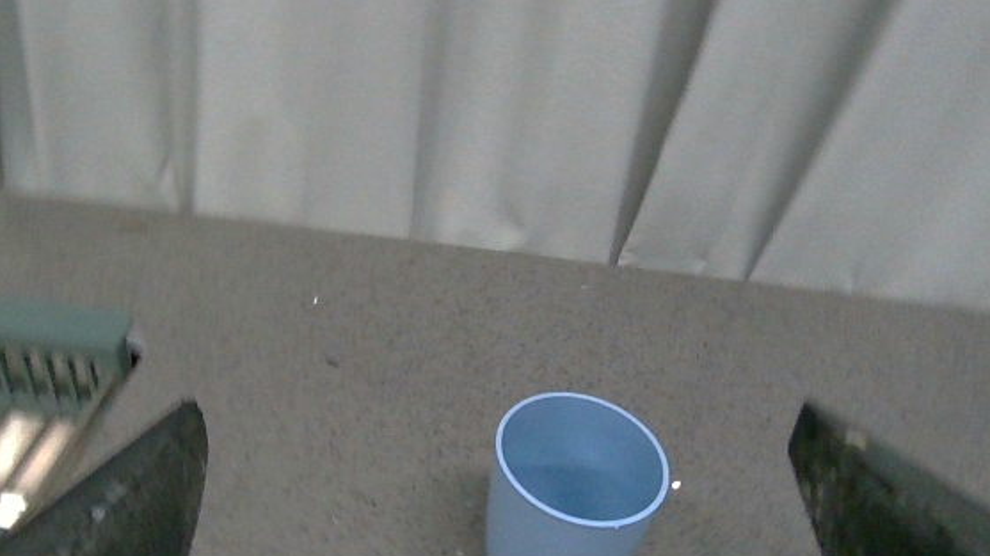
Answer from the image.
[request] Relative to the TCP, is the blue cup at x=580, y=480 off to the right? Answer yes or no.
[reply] Yes
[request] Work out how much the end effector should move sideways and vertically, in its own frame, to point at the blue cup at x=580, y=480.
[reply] Right: 7.5 cm; down: 21.3 cm
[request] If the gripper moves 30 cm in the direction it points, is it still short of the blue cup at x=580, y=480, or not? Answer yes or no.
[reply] No
